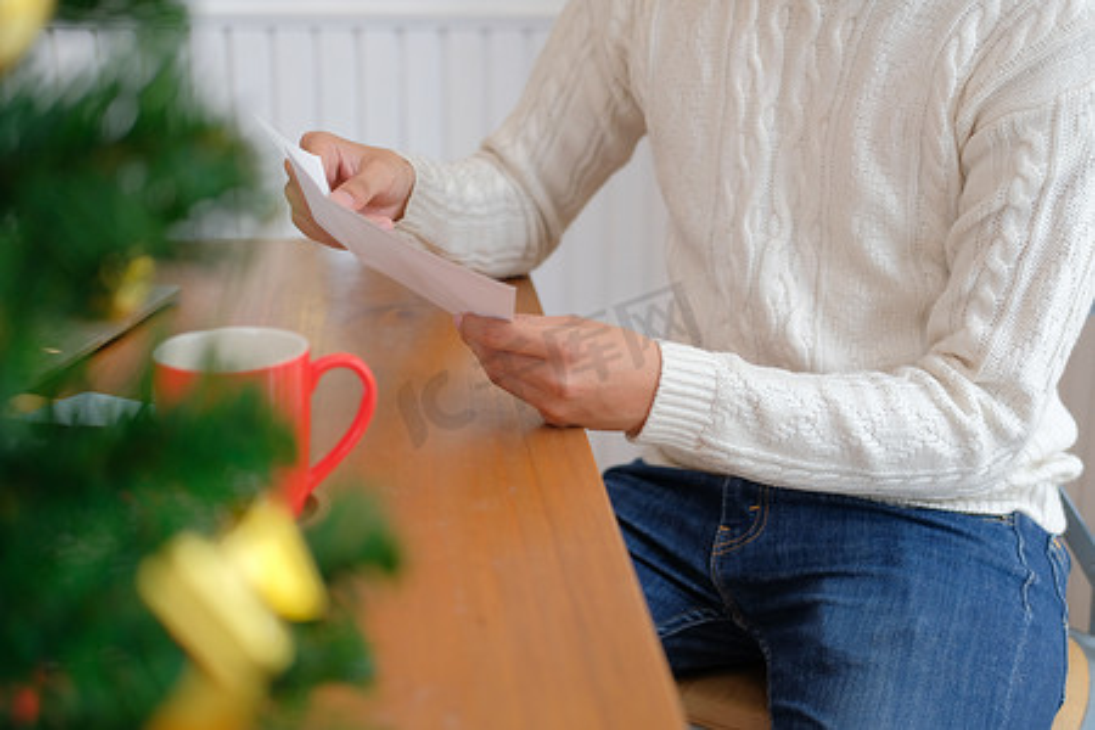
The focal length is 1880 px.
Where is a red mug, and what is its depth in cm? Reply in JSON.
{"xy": [273, 380], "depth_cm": 97.6}
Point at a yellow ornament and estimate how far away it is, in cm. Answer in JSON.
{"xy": [215, 614], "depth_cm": 63.4}
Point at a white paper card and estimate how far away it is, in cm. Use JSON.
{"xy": [395, 249], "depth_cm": 110.7}
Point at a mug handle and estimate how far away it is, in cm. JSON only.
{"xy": [356, 424], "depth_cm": 103.8}
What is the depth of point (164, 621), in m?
0.63
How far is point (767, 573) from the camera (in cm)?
130.2
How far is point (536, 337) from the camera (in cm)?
118.7
